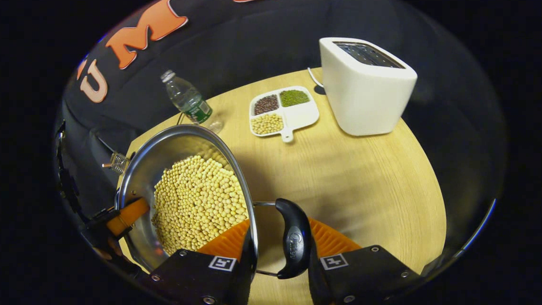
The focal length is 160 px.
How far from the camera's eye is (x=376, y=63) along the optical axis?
0.140m

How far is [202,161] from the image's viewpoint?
223 millimetres

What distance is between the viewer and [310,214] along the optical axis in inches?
8.47

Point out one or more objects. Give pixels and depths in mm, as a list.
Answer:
- white toaster (365, 85): 151 mm
- wooden table (360, 177): 218 mm

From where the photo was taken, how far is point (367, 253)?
2.17 inches

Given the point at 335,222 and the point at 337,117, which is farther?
the point at 337,117

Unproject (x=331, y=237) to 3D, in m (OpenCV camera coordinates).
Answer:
(0.045, 0.072, 0.090)

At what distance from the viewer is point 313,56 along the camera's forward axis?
0.448 m

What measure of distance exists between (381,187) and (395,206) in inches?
1.87

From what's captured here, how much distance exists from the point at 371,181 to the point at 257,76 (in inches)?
21.51

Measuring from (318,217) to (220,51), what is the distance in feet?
1.987

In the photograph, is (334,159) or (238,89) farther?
(238,89)

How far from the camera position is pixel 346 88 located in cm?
18.0

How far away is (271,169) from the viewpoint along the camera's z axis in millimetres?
284

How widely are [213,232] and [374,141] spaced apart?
31.1cm

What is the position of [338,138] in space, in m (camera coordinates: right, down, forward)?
(0.128, -0.030, 0.269)

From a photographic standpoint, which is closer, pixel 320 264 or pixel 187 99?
pixel 320 264

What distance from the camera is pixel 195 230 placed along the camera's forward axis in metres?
0.162
